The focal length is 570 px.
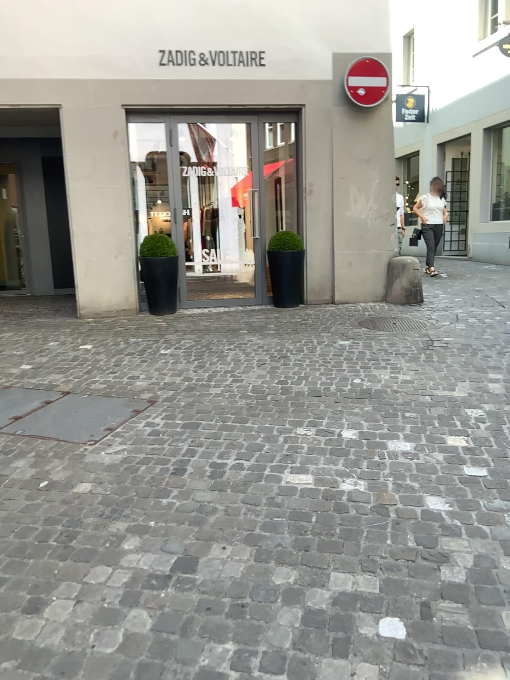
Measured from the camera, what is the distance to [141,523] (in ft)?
7.80

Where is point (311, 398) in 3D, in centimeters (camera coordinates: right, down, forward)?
(36, 40, 373)

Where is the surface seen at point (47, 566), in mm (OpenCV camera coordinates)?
(-785, 859, 2133)

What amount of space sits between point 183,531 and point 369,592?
31.0 inches

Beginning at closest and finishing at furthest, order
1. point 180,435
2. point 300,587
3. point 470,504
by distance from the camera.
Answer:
point 300,587
point 470,504
point 180,435

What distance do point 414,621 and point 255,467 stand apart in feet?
3.88

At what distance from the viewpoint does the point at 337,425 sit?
3299 millimetres

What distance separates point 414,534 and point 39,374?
10.5ft

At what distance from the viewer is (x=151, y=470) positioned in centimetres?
284

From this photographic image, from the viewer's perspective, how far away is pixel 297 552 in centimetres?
215

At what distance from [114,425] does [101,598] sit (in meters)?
1.56

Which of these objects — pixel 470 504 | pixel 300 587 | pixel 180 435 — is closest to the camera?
pixel 300 587

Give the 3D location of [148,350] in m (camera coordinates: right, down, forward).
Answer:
(-0.93, 0.11, 4.90)

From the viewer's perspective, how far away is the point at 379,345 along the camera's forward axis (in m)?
4.89

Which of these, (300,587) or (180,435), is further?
(180,435)

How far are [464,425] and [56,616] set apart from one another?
2344 mm

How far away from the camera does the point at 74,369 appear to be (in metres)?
4.48

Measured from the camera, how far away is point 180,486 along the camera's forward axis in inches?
105

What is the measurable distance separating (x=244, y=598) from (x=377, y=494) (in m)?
0.87

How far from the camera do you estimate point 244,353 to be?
15.6 ft

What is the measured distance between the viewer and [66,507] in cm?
253
